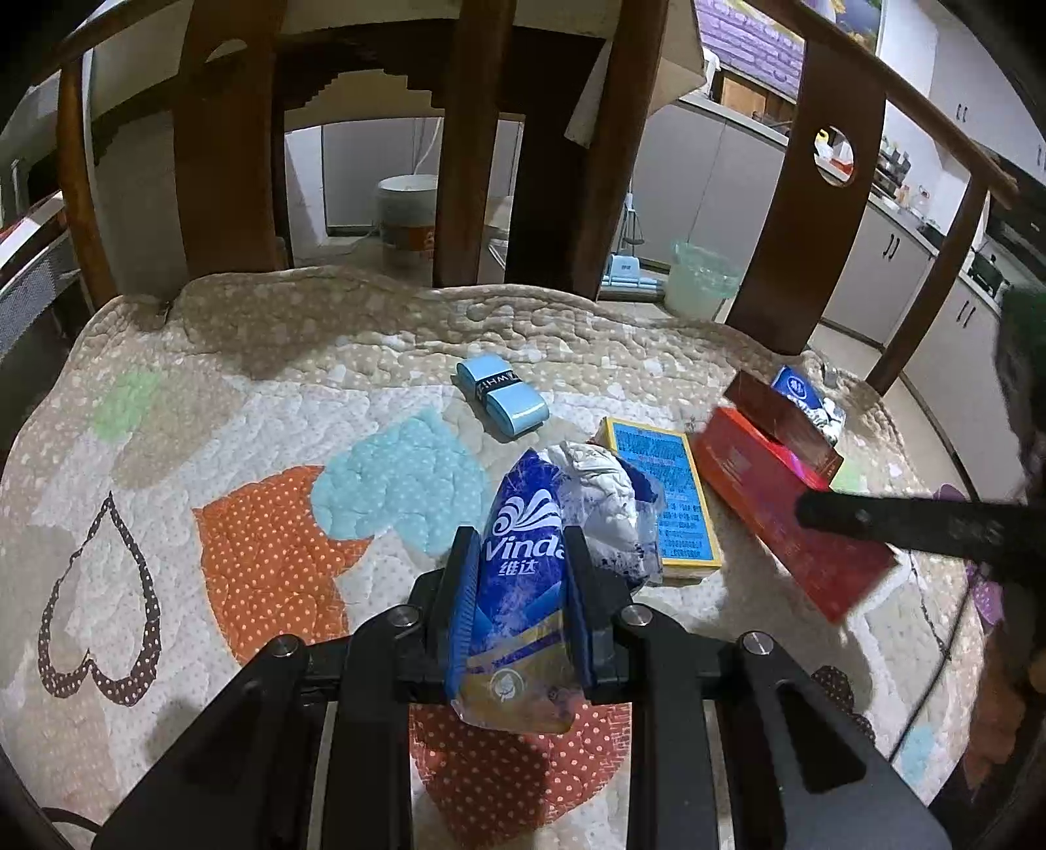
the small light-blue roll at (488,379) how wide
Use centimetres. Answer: 2.8 cm
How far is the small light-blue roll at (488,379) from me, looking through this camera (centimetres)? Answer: 23.7 cm
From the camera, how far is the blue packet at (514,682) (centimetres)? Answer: 8.9 cm
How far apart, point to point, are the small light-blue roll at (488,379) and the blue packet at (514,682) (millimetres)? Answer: 177 mm
